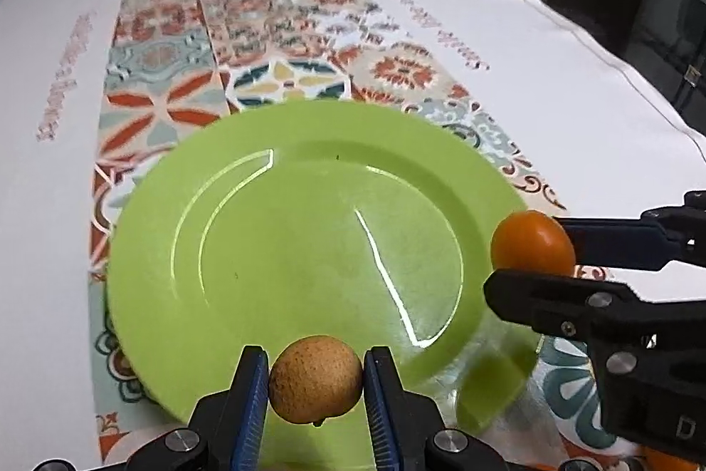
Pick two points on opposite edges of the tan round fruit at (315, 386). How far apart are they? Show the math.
True span ~ 2.4 cm
Edges: (315, 335), (315, 422)
Span in pixels = 422 - 335 = 87 px
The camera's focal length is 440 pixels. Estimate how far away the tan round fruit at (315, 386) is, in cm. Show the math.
Distance = focal length * true span / span in pixels = 440 * 2.4 / 87 = 12.1 cm
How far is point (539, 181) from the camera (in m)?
0.269
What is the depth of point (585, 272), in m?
0.224
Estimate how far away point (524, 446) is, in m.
0.165
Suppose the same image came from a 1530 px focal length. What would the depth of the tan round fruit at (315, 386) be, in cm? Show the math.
Distance = focal length * true span / span in pixels = 1530 * 2.4 / 87 = 42.2 cm
